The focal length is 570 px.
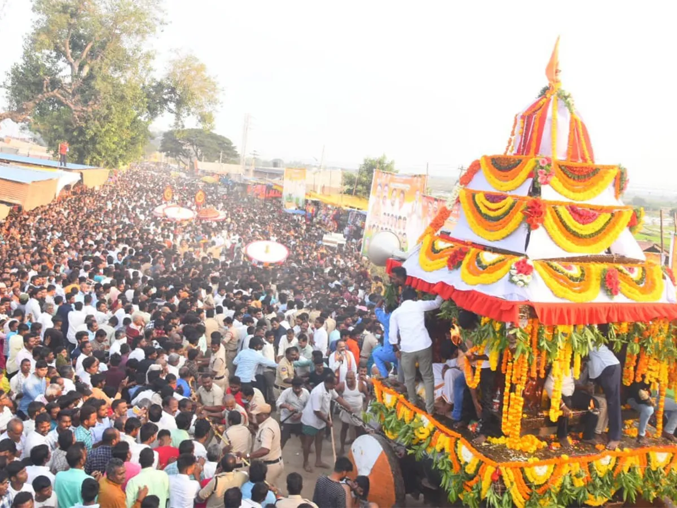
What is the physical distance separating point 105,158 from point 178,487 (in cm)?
3183

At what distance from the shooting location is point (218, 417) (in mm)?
7262

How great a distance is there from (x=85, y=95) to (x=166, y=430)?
30.8 meters

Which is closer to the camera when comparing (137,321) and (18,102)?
(137,321)

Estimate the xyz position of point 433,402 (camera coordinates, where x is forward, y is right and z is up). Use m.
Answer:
(6.23, 1.03, -1.60)

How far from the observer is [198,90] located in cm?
3641

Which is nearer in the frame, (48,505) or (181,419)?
(48,505)

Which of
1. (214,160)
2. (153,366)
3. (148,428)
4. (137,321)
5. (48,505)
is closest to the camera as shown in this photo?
(48,505)

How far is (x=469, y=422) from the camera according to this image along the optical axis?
237 inches

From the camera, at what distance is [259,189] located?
40594 mm

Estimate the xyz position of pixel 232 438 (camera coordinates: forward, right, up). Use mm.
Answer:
(6207, -1148, -1989)

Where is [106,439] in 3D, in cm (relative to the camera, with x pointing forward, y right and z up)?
(541, -219, -175)

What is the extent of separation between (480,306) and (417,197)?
13.6m

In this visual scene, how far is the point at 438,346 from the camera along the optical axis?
6.86 metres

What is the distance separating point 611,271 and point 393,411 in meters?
2.85

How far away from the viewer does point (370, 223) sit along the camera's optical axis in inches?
839

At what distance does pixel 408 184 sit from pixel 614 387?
46.0ft

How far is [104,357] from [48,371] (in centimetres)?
91

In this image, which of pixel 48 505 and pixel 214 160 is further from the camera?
pixel 214 160

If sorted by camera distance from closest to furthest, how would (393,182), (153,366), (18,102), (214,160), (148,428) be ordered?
(148,428) → (153,366) → (393,182) → (18,102) → (214,160)

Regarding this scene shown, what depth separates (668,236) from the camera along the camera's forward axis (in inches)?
1096

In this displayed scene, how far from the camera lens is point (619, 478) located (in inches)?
222

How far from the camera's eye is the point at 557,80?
21.8 feet
